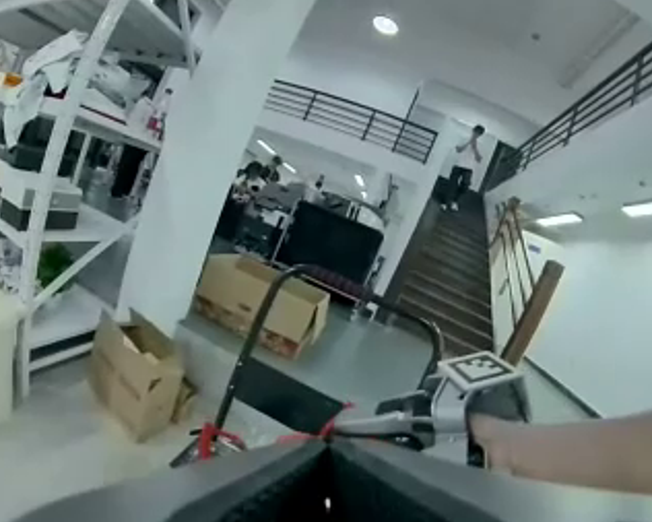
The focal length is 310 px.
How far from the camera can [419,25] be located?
17.970ft

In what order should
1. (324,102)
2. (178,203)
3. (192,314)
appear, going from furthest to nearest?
(324,102) > (192,314) > (178,203)

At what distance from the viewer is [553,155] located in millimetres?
3514

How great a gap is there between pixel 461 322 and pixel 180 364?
119.14 inches

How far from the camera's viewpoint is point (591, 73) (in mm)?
4429

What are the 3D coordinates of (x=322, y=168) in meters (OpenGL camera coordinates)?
(-0.081, 2.345, -7.730)

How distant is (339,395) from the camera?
4.415 ft

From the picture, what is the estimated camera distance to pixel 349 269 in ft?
8.634

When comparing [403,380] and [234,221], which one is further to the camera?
[234,221]

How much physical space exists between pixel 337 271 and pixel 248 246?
1271 mm

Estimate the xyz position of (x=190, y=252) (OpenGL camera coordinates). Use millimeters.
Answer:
(-584, 41, -1292)

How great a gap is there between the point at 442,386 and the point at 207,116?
1239 mm

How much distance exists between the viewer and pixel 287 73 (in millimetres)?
7111

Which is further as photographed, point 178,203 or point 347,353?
point 347,353

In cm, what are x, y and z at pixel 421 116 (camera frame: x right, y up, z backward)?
(241.8, 371.4, -745.4)

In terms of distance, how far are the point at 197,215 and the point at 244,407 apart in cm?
86.0

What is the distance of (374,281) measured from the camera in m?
3.143

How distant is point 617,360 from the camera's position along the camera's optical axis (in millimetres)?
2548

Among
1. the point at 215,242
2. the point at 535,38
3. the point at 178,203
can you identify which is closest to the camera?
the point at 178,203

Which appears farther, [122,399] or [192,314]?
[192,314]

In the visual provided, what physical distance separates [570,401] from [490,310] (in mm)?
1498

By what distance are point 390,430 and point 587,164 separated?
3.868 metres

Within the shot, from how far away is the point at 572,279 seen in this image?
13.178ft
